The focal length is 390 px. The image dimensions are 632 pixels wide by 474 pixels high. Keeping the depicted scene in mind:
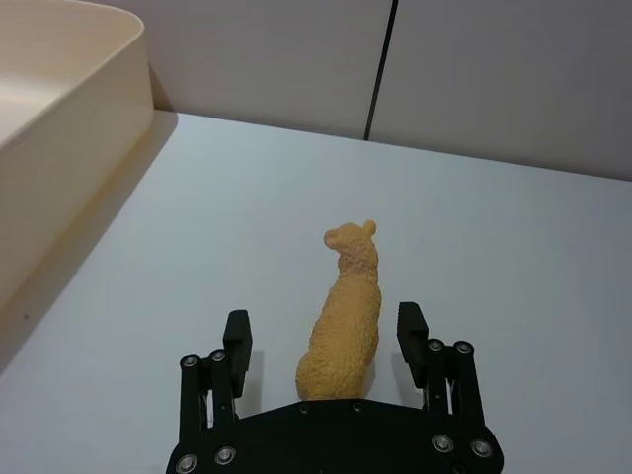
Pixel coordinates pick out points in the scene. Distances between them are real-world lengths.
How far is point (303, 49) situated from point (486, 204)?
204mm

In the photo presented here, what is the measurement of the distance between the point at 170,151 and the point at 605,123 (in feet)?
1.280

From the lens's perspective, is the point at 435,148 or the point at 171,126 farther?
the point at 435,148

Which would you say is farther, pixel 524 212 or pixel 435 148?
pixel 435 148

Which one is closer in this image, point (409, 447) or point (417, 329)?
point (409, 447)

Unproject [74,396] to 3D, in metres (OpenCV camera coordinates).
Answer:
(-0.122, 0.080, 0.193)

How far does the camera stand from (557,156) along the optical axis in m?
0.380

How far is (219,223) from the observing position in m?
0.277

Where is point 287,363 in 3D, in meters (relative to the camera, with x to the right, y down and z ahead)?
(-0.017, 0.071, 0.217)

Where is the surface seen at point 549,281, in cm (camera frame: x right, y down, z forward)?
(17.0, 3.3, 28.2)

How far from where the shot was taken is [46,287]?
22.7 cm

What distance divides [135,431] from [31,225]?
12.2cm

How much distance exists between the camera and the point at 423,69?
33.3 centimetres

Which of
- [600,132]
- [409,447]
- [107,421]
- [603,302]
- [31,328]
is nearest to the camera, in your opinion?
[409,447]

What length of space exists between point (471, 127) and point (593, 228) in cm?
13.7

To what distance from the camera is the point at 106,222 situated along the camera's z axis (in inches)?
10.34

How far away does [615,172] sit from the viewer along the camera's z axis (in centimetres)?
38.7

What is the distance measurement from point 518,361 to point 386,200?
0.150 meters

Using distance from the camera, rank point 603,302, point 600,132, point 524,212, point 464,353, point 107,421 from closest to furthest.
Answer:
point 464,353
point 107,421
point 603,302
point 524,212
point 600,132

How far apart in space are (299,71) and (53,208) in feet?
0.737

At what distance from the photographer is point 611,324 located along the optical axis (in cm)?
26.3

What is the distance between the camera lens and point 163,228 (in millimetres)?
267

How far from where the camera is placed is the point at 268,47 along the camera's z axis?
0.331m
